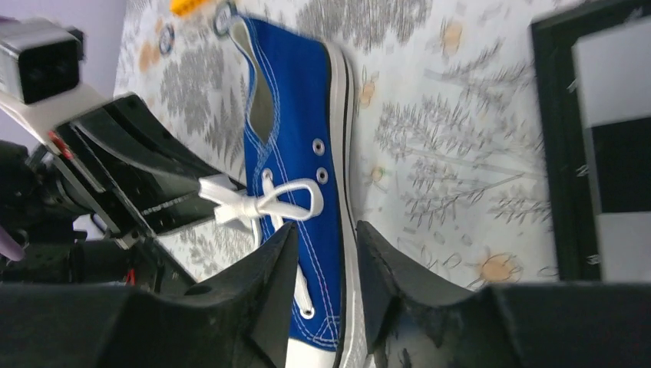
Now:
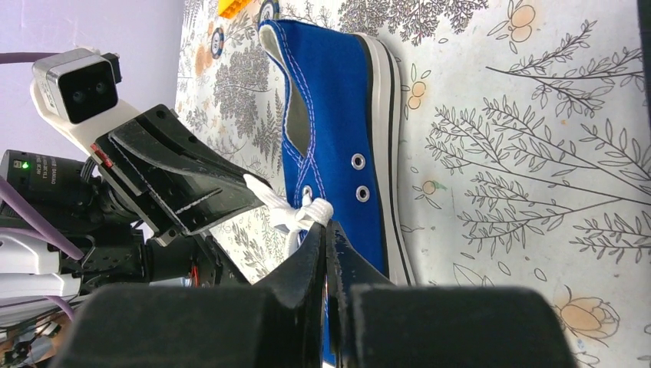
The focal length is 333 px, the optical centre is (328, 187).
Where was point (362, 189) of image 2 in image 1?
[321, 171]
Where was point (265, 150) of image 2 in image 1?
[217, 145]
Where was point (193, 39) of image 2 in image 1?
[138, 35]
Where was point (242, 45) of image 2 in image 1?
[195, 44]
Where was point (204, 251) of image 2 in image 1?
[143, 253]
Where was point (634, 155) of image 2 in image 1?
[531, 139]
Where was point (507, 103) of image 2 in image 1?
[441, 99]
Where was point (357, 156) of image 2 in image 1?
[318, 142]
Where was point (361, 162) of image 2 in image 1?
[320, 148]
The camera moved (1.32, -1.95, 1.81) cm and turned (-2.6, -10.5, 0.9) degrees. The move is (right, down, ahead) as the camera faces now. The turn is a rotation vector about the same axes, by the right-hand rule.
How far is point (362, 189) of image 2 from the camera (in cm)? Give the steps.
Match in image 1: (321, 171)
Lens distortion: small
With the camera's turn undone = (321, 171) rotated by (2.6, 10.5, -0.9) degrees = (382, 155)
Shift in y = 155 - 189 = -34 px
Pixels from centre = 155 - 187 = -32 px
Depth = (focal length * move down - pixels from centre * move ahead) / shift = (333 * (-1.95) - (-32) * 1.81) / (-34) = (-649.35 - (-57.92)) / (-34) = -591.43 / (-34) = 17.4 cm
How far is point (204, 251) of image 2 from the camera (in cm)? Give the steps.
Match in image 1: (143, 253)
Lens distortion: small
With the camera's turn undone = (143, 253) rotated by (2.6, 10.5, -0.9) degrees = (218, 235)
Shift in y = 235 - 251 = -16 px
Pixels from centre = 235 - 187 = 48 px
Depth = (focal length * move down - pixels from centre * move ahead) / shift = (333 * (-1.95) - 48 * 1.81) / (-16) = (-649.35 - 86.88) / (-16) = -736.23 / (-16) = 46.0 cm
